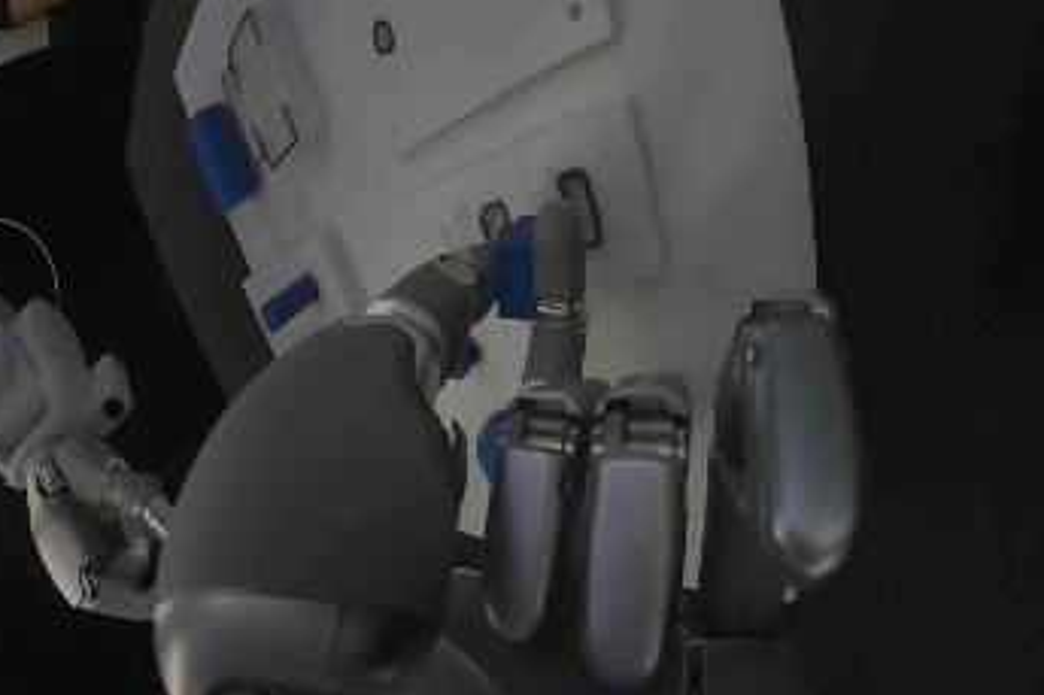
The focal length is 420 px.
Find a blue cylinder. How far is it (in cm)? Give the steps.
Position in the image: (223, 162)
Opposite edges: (205, 110), (239, 205)
Size in the image = √((239 - 205)² + (205 - 110)²) = 101 px
True size ≈ 6.0 cm
Depth = focal length · true size / size in the image = 420 · 6.0 / 101 = 25.0 cm
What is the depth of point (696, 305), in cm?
14.1
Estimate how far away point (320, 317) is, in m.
0.274
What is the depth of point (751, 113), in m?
0.103
